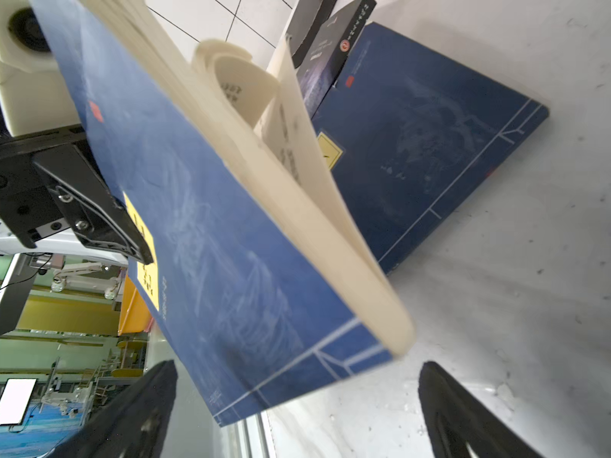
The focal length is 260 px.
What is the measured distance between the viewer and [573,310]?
0.358ft

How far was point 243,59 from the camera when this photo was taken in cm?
9.4

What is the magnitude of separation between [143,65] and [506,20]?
21.5 centimetres

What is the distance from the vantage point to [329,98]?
22.4 centimetres

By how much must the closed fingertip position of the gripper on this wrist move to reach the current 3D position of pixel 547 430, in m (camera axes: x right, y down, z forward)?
(0.099, 0.024, 0.011)

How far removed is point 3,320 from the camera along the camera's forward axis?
2.443ft

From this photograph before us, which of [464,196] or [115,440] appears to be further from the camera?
[464,196]

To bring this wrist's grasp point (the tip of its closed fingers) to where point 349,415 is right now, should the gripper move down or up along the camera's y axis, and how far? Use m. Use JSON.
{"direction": "down", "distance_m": 0.069}

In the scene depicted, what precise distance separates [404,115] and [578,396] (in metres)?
0.152

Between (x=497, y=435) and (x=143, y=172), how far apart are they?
0.415 feet

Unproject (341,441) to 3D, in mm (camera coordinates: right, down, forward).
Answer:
(25, 136, 176)

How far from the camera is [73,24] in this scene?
0.070 m

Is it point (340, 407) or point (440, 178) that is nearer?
point (440, 178)

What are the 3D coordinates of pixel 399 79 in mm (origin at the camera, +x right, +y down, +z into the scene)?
(62, -93, 173)

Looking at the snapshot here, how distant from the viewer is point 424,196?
15.9cm

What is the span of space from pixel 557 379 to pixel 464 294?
1.78 inches

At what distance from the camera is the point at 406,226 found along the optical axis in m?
0.165

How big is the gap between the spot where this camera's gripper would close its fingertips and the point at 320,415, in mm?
131

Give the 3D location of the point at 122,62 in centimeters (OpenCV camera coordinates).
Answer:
(-4.7, -4.0, 6.4)

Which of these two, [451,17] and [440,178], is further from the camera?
[451,17]

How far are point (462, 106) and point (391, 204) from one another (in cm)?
6.4

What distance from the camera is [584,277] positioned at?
0.109m

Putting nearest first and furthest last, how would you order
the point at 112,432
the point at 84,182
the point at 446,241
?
the point at 112,432 → the point at 84,182 → the point at 446,241

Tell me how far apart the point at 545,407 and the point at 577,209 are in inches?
3.12

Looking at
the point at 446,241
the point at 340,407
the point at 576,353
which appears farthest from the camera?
the point at 340,407

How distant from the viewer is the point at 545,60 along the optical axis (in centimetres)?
14.3

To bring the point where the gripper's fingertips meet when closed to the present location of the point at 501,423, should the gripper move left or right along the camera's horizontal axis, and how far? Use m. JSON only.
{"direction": "right", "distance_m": 0.054}
